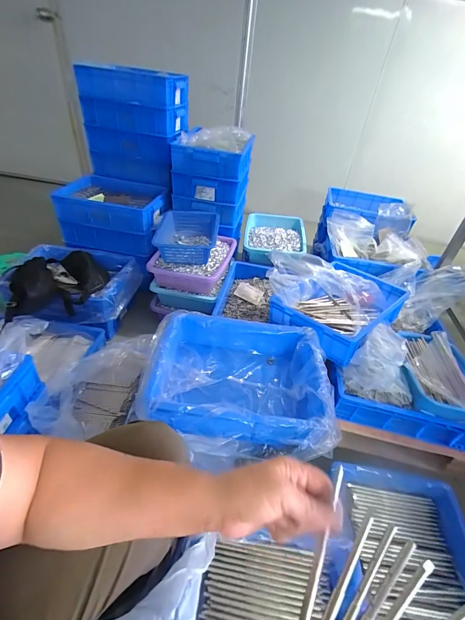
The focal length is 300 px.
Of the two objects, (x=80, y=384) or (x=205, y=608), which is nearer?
(x=205, y=608)

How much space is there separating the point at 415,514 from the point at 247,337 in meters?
0.62

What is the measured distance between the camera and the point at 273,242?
1.40 metres

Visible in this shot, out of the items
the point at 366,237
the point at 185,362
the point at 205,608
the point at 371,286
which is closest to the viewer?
the point at 205,608

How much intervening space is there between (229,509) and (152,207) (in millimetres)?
1180

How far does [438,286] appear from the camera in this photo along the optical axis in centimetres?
115.9

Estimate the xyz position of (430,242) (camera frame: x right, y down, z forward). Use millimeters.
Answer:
(1266, -430, 1920)

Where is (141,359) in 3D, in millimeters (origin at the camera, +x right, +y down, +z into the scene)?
(-293, 159, 971)

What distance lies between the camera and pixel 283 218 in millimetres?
1572

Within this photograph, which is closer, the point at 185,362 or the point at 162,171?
the point at 185,362

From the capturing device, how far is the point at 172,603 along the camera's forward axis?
1.543ft

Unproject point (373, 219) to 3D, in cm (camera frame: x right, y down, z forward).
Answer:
(64.8, -41.8, 138.6)

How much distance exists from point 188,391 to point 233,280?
66.6 cm

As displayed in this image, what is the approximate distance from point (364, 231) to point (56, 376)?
130.5cm

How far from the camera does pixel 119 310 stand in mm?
1140

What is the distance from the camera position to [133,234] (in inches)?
50.62

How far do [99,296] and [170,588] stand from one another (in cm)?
87.5

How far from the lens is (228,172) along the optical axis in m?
1.22

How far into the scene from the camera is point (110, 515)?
291 millimetres

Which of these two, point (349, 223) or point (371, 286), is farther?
point (349, 223)

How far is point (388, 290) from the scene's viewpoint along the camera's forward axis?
3.603 feet

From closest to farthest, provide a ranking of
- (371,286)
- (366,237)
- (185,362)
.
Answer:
(185,362), (371,286), (366,237)

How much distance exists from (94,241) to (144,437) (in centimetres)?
115.7
